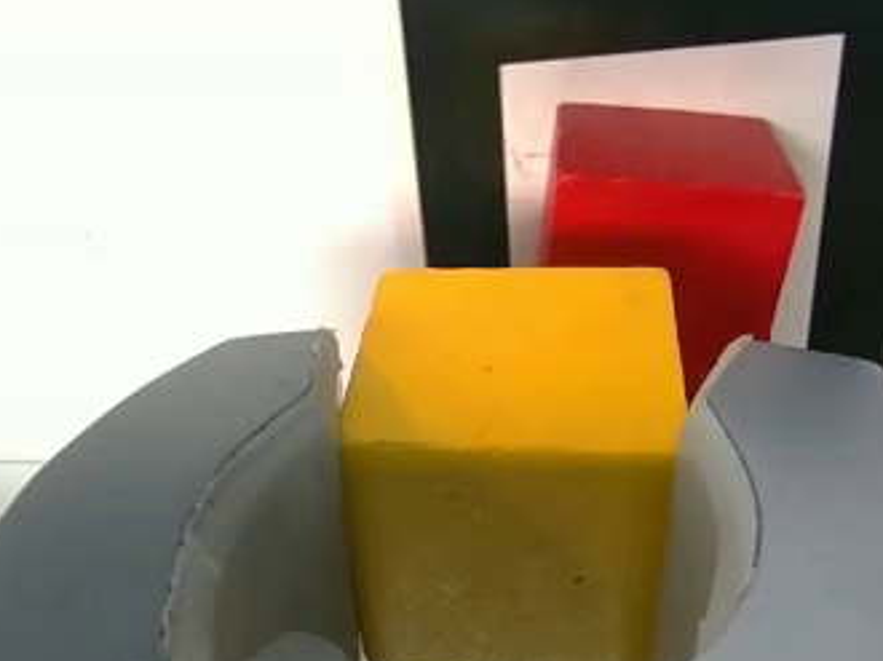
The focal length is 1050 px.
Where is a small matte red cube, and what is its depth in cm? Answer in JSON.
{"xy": [691, 196], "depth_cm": 16.6}
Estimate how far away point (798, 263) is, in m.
0.211
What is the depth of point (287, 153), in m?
0.218
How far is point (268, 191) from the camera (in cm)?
22.4
